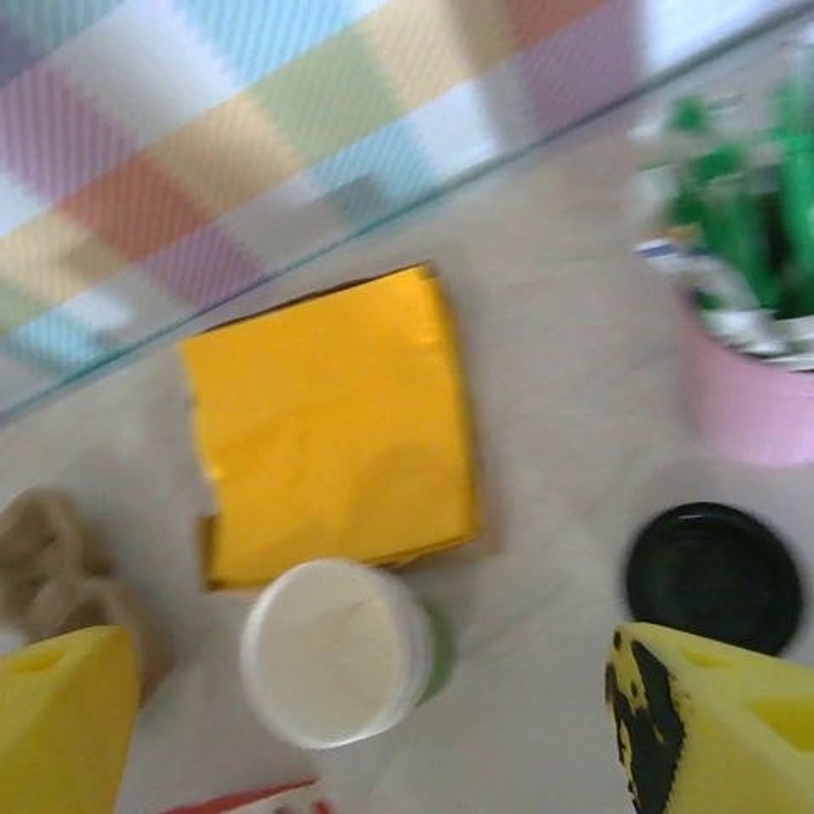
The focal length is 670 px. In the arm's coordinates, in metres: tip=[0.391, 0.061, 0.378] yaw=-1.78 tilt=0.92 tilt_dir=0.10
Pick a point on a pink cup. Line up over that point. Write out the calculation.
Pink cup: at (760, 414)
Spot straight below the gripper: (595, 681)
Offset right in the image ≈ 0.104 m
Offset up in the image ≈ 0.119 m
Image right, in the arm's axes = (cos(yaw), sin(yaw)) = (cos(-1.78), sin(-1.78)) = (-0.208, -0.978)
Image up, in the arm's axes = (-sin(yaw), cos(yaw)) = (0.978, -0.208)
Move = offset right * image right + offset up * image up = 0.104 * (-0.208, -0.978) + 0.119 * (0.978, -0.208) = (0.095, -0.126) m
Goal = tip + move = (0.391, 0.061) + (0.095, -0.126) = (0.486, -0.065) m
Length of the move = sqrt(0.095^2 + (-0.126)^2) = 0.158 m
Already lined up (within 0.02 m)? 0.158 >= 0.02, so no
